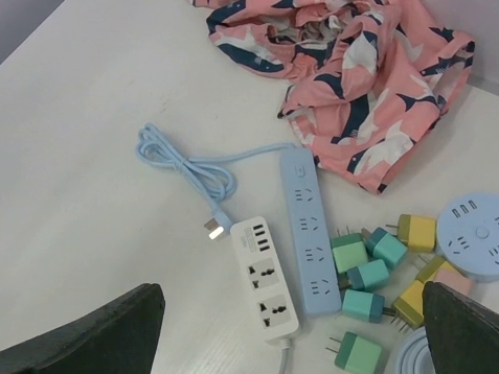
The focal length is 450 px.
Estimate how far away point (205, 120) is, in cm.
69.0
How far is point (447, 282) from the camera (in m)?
0.501
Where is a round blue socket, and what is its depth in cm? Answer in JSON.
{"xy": [483, 233], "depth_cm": 54.3}
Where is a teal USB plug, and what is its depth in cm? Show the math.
Pixel: (387, 249)
Opposite edges: (362, 230), (403, 261)
Span in the image = √((403 − 362)² + (261 − 230)²) = 51 px
Real span ≈ 6.3 cm
Depth = focal length × real span / span in the image = 450 × 6.3 / 51 = 55.6 cm
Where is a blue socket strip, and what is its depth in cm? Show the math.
Pixel: (311, 235)
Opposite edges: (292, 234), (327, 228)
Span in the image = √((327 − 292)² + (234 − 228)²) = 36 px
Real span ≈ 4.5 cm
Depth = focal length × real span / span in the image = 450 × 4.5 / 36 = 56.2 cm
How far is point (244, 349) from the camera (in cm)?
55.3
